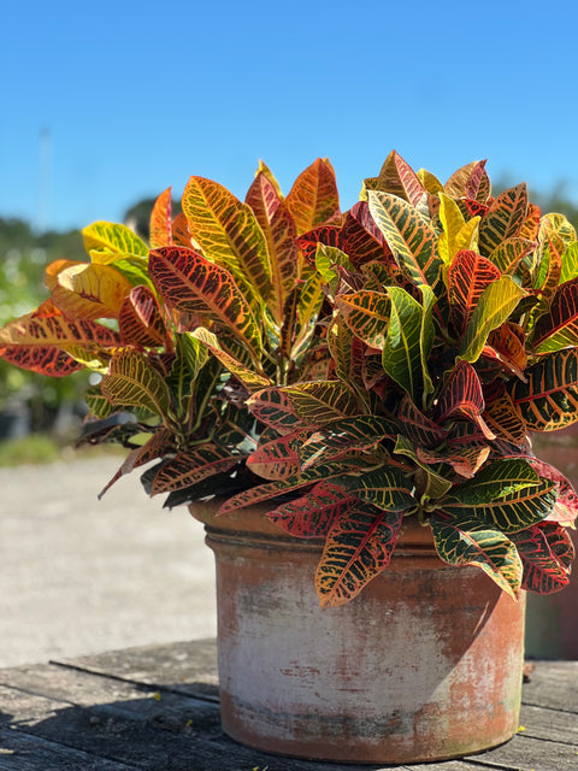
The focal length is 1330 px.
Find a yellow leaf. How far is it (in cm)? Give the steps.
Pixel: (90, 292)
Edges: (52, 290), (129, 292)
Size in pixels = √((129 - 52)² + (292 - 290)²) = 77 px
Physical size ≈ 9.1 cm
Depth = focal length · physical size / size in pixels = 1330 · 9.1 / 77 = 157.2 cm
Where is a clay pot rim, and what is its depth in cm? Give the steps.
Pixel: (272, 531)
Edges: (190, 515), (431, 539)
Size in pixels = √((431 - 190)² + (539 - 515)²) = 242 px
Physical size ≈ 27.5 cm
Depth = focal length · physical size / size in pixels = 1330 · 27.5 / 242 = 151.1 cm
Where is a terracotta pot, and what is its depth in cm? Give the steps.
Pixel: (360, 652)
Edges: (218, 611), (519, 695)
Size in pixels = √((519 - 218)² + (695 - 611)²) = 313 px
Physical size ≈ 35.2 cm
Depth = focal length · physical size / size in pixels = 1330 · 35.2 / 313 = 149.6 cm
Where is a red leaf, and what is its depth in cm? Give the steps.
Pixel: (312, 511)
Edges: (276, 524), (353, 495)
Size in pixels = √((353 - 276)² + (524 - 495)²) = 82 px
Physical size ≈ 8.9 cm
Depth = focal length · physical size / size in pixels = 1330 · 8.9 / 82 = 144.4 cm
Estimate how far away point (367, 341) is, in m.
1.37
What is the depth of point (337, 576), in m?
1.38
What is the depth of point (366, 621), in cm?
147.2
